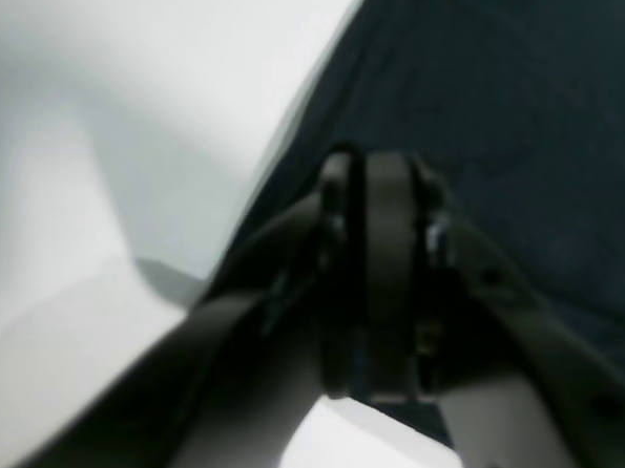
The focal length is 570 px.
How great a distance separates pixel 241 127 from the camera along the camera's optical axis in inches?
8.72

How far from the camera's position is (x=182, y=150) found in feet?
0.698

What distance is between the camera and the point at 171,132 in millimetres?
214

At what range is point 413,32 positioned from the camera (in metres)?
0.262

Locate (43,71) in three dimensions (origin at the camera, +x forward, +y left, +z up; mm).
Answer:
(209, 94, 58)

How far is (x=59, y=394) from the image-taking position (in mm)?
184

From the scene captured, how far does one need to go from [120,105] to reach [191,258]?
62 millimetres

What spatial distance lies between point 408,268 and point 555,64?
0.774 ft

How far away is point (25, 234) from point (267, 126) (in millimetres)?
90

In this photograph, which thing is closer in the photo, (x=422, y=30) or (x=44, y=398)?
(x=44, y=398)

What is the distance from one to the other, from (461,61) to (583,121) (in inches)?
2.85

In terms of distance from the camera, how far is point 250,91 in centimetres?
22.6

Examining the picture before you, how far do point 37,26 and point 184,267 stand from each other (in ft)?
0.340

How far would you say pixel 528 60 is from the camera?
27.7 cm

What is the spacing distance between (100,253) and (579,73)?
24.5 cm

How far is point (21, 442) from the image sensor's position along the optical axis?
179 mm

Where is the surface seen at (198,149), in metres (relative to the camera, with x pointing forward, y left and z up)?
(0.214, 0.041, 0.032)

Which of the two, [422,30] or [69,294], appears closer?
[69,294]

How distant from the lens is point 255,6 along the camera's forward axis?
0.238 meters

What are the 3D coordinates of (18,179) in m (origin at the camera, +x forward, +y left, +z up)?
(0.198, 0.096, 0.018)
